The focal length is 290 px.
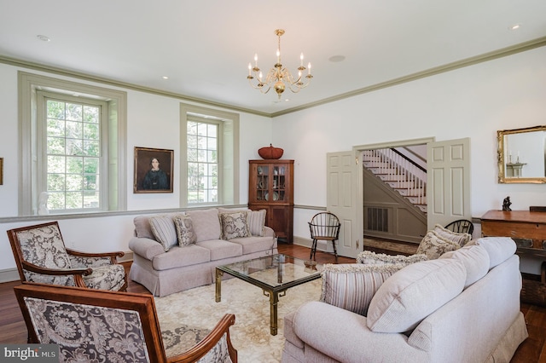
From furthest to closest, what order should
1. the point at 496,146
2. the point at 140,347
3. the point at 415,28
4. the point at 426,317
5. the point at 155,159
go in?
the point at 155,159
the point at 496,146
the point at 415,28
the point at 426,317
the point at 140,347

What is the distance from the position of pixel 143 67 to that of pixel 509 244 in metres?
4.81

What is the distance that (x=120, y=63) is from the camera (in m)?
4.18

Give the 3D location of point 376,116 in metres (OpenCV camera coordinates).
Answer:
(1.82, -1.14, 5.12)

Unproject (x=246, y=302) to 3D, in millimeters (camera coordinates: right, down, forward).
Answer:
(-291, 1358, 3268)

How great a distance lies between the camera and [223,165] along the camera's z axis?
6.60 metres

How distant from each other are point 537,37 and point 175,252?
503cm

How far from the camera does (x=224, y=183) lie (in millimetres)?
6605

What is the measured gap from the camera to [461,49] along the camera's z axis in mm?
3736

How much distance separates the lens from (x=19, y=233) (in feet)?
8.56

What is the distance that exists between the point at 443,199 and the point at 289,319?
3.49 meters

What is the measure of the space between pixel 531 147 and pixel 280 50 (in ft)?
11.0

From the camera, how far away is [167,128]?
5488 millimetres

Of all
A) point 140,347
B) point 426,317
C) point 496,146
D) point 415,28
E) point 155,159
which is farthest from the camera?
point 155,159

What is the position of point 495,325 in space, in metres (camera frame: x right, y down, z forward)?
(1.49, 0.96, 1.96)

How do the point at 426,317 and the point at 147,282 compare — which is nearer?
the point at 426,317

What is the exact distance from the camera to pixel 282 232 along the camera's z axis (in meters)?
6.44

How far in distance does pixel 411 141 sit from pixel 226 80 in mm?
3170

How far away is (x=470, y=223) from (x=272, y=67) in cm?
352

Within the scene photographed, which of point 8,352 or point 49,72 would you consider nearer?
point 8,352

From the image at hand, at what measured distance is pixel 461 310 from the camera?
1.46 metres

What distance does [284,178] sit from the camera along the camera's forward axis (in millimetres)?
6547

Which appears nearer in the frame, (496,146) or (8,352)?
(8,352)
